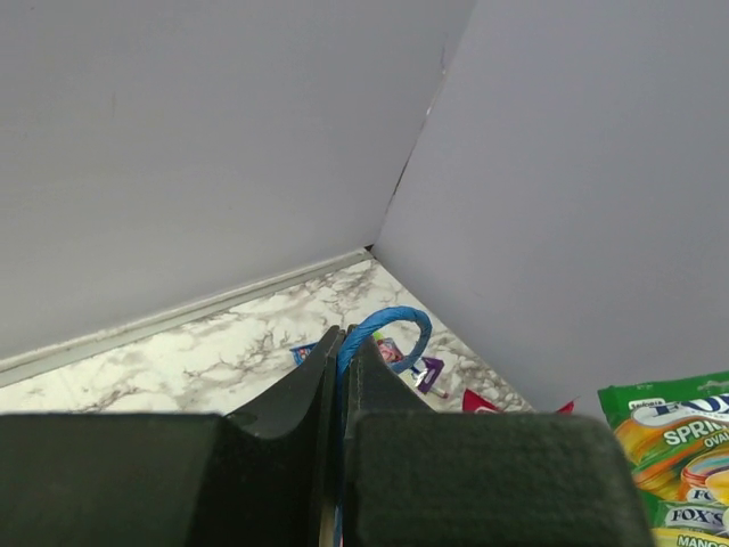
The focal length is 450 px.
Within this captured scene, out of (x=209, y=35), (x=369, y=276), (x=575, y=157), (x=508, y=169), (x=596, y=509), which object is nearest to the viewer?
(x=596, y=509)

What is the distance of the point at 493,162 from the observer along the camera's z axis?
75.7cm

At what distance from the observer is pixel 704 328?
608mm

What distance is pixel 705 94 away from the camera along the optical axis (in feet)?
1.77

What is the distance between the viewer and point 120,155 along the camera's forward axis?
47.9 cm

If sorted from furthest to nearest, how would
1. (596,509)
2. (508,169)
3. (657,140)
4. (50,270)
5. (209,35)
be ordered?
(508,169)
(657,140)
(50,270)
(209,35)
(596,509)

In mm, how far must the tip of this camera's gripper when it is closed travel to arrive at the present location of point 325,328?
618

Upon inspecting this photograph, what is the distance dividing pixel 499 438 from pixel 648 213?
70.6cm

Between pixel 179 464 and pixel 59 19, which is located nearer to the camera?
pixel 179 464

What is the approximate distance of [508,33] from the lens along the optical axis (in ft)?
2.23

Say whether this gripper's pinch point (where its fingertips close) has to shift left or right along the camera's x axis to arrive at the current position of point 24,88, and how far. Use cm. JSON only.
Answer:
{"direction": "left", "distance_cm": 29.1}

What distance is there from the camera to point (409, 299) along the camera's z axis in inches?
35.19

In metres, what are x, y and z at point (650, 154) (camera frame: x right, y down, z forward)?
(0.381, -0.169, 0.596)

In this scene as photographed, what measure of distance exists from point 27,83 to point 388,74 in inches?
18.32

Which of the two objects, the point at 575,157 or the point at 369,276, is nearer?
the point at 575,157

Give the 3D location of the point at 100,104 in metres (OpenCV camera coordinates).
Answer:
(-0.262, -0.172, 0.432)

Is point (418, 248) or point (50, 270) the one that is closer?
point (50, 270)

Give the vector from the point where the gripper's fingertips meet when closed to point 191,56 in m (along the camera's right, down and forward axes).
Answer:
(-0.177, -0.251, 0.312)

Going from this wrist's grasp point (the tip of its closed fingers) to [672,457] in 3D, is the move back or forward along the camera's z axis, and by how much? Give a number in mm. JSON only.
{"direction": "forward", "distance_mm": 127}

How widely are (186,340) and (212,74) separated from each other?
367 mm

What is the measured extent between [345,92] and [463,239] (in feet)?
1.15

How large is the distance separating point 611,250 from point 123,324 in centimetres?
72.5

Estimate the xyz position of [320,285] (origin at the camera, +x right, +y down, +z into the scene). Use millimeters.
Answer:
(-90, 11, 837)

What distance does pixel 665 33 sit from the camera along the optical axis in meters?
0.55

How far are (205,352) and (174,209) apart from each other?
21.1 centimetres

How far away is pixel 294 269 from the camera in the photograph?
0.85 m

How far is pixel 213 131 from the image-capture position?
1.768ft
